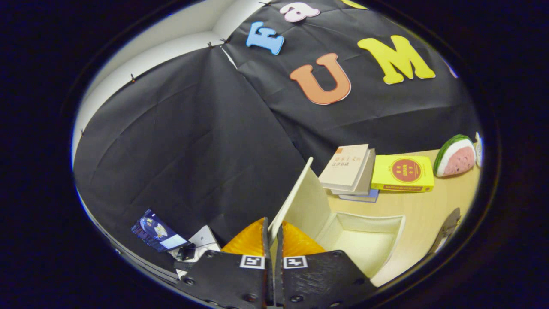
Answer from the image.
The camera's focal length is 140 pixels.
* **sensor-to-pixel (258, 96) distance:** 919 mm
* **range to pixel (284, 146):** 987 mm
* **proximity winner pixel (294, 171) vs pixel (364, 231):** Pixel (364, 231)
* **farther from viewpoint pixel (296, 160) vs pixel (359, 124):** Pixel (296, 160)
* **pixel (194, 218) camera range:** 721 mm
